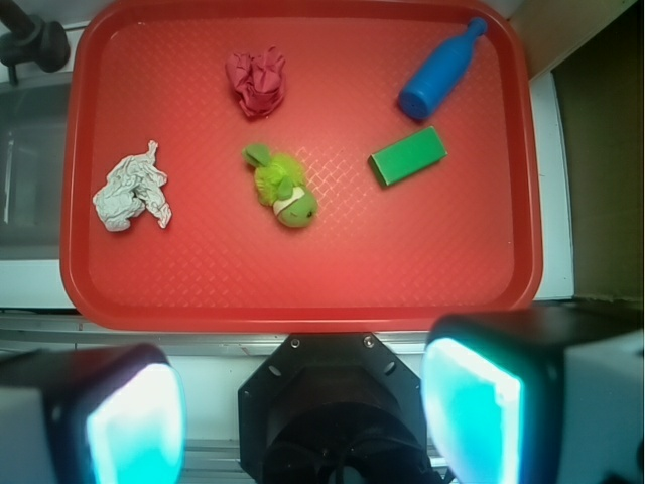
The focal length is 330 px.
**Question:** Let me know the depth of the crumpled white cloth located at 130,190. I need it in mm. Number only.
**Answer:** 279

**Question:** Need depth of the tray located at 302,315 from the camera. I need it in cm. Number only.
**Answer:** 27.8

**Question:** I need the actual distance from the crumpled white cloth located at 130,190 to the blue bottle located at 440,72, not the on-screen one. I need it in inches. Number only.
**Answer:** 11.1

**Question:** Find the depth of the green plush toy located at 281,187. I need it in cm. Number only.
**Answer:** 26.0

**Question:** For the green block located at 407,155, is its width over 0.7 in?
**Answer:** Yes.

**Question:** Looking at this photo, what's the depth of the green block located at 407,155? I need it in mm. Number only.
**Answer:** 285

